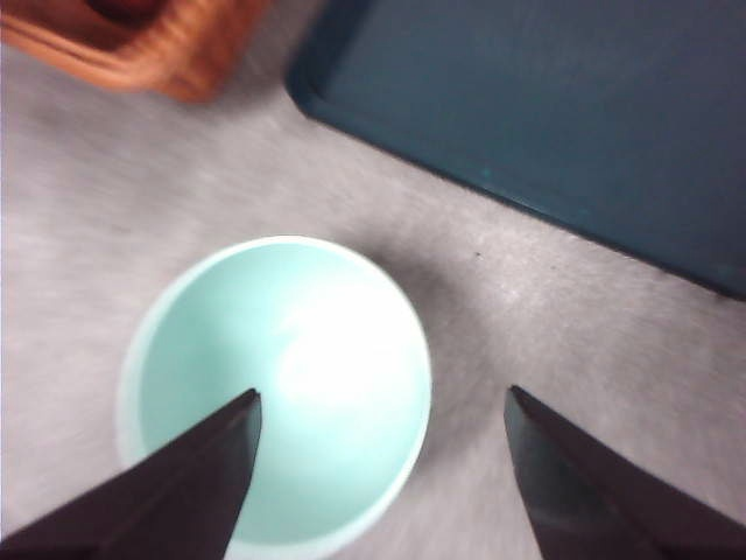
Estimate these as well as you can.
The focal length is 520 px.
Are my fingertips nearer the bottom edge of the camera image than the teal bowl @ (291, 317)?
Yes.

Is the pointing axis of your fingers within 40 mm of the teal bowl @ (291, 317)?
no

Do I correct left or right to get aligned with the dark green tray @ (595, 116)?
The dark green tray @ (595, 116)? right.

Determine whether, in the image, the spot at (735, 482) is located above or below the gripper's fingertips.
In the image, the spot at (735, 482) is below the gripper's fingertips.

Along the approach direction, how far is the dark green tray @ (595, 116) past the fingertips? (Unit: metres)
About 0.158 m.

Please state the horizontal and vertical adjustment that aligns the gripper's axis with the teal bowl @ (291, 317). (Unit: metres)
It's 0.044 m left and 0.038 m down in the gripper's frame.

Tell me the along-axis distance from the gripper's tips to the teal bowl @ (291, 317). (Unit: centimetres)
Estimated 12.6 cm.

